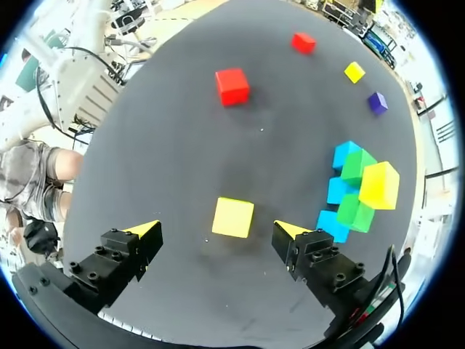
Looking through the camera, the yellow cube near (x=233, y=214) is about 12.0cm away.
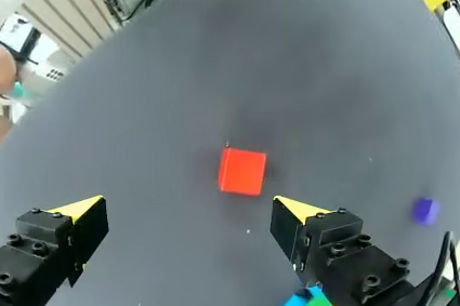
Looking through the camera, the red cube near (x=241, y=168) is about 15.4cm away.
